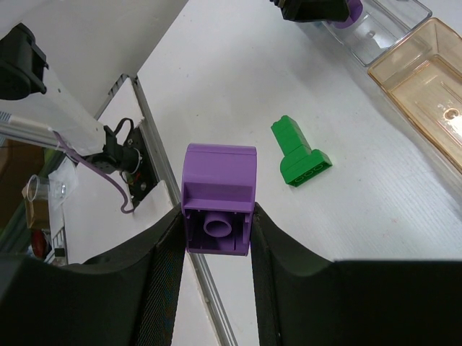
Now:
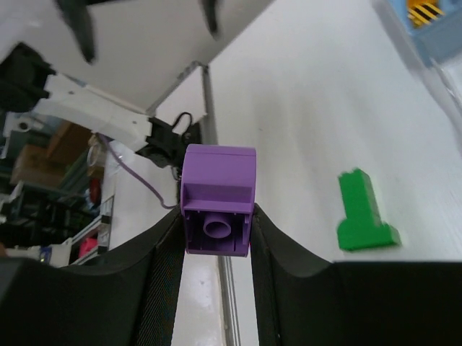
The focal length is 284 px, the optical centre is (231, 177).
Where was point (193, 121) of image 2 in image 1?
[134, 126]
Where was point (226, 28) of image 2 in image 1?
[146, 38]
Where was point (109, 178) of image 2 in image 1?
[55, 211]
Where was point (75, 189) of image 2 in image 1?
[16, 249]
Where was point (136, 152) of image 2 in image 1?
[80, 160]
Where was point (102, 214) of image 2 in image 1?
[54, 248]
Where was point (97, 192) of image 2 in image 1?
[41, 246]
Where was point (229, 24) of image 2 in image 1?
[148, 34]
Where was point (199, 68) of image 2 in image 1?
[128, 79]
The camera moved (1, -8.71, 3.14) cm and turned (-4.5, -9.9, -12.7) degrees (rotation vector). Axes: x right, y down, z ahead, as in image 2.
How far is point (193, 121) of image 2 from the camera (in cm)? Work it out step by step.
In image 1: (134, 126)
Lens distortion: small
Corrected for the turn = (134, 126) rotated by (4.5, 9.9, 12.7) degrees = (200, 91)
Parallax in y = 91 − 121 = -30 px
Pixels from centre = 91 − 177 = -86 px
Depth = (focal length × move down − pixels from centre × move ahead) ÷ parallax = (284 × (-8.71) − (-86) × 3.14) ÷ (-30) = (-2473.64 − (-270.04)) ÷ (-30) = -2203.6 ÷ (-30) = 73.5 cm
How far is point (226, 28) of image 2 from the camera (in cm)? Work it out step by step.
In image 1: (146, 38)
Lens distortion: small
Corrected for the turn = (146, 38) rotated by (4.5, 9.9, 12.7) degrees = (230, 3)
Parallax in y = 3 − 28 = -25 px
Pixels from centre = 3 − 177 = -174 px
Depth = (focal length × move down − pixels from centre × move ahead) ÷ parallax = (284 × (-8.71) − (-174) × 3.14) ÷ (-25) = (-2473.64 − (-546.36)) ÷ (-25) = -1927.28 ÷ (-25) = 77.1 cm
